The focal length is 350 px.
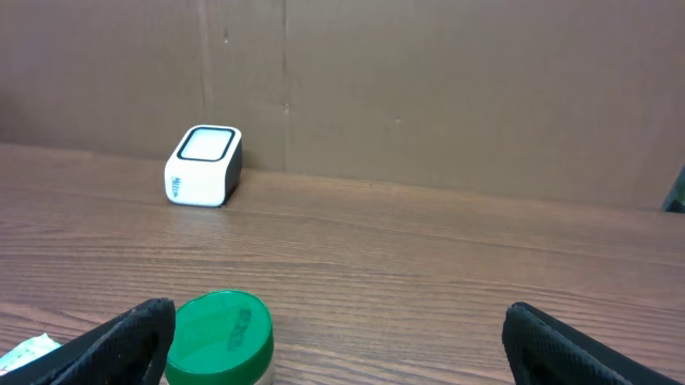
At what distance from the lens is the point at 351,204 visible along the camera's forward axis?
21.53 inches

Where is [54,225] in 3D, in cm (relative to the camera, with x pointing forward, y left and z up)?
(44.7, 37.1, -4.4)

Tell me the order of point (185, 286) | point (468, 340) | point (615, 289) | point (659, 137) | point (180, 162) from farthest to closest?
1. point (659, 137)
2. point (180, 162)
3. point (615, 289)
4. point (185, 286)
5. point (468, 340)

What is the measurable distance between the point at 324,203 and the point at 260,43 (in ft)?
0.924

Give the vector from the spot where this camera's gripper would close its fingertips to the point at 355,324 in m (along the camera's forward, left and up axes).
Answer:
(0.235, -0.016, -0.092)

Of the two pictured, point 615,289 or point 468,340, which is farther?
point 615,289

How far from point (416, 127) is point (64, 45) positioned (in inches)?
25.12

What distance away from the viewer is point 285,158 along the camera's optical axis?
0.643 m

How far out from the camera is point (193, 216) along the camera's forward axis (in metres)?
0.488

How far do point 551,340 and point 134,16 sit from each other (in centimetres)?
70.9

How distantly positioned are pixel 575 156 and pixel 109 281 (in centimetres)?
68.3

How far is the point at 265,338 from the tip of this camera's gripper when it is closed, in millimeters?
135

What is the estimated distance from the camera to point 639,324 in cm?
35.1

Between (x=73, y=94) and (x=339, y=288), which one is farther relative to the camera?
(x=73, y=94)

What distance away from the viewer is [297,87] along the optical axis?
1.920 ft

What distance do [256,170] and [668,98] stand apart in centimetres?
67.0

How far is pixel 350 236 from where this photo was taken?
466mm

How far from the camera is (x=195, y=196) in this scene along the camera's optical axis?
50.6cm

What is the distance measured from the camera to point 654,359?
314 mm

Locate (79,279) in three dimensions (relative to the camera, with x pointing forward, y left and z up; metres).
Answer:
(0.359, 0.271, -0.093)

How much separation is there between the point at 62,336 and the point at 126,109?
474 mm

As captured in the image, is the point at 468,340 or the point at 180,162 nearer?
the point at 468,340

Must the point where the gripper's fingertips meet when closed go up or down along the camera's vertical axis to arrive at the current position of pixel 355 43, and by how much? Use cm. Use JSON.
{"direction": "up", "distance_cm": 26.7}

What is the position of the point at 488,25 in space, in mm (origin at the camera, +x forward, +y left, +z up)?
(509, -220, 245)

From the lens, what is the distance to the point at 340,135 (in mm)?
610

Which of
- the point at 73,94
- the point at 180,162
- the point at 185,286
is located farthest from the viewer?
the point at 73,94

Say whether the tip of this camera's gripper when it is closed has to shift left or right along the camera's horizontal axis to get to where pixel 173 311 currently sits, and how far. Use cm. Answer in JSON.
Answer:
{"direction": "left", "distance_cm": 4.7}
